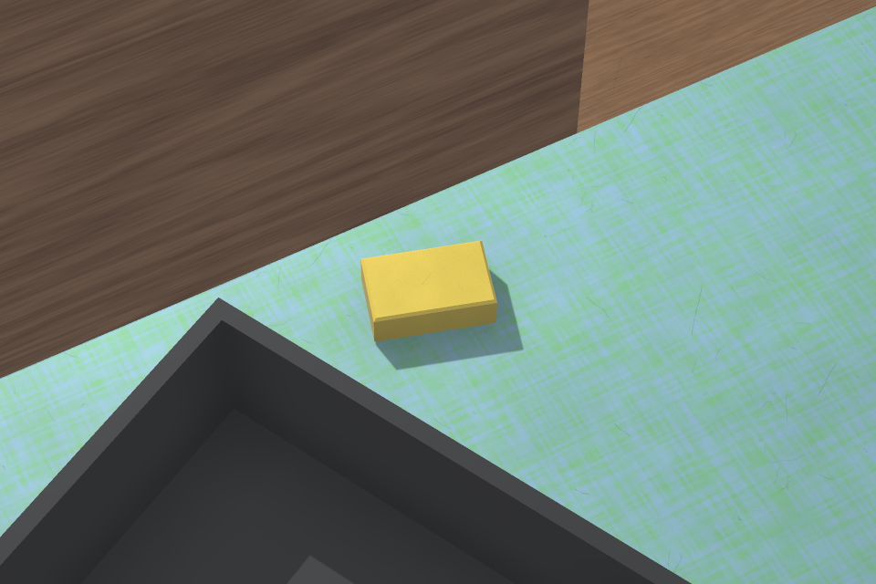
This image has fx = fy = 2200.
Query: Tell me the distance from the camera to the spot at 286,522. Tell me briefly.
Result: The camera is 94.9 cm from the spot at 286,522.
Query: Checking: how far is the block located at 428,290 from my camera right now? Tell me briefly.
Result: 99.8 cm.
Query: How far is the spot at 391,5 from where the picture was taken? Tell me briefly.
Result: Roughly 144.9 cm.
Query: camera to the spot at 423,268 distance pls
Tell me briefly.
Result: That's 100.5 cm.
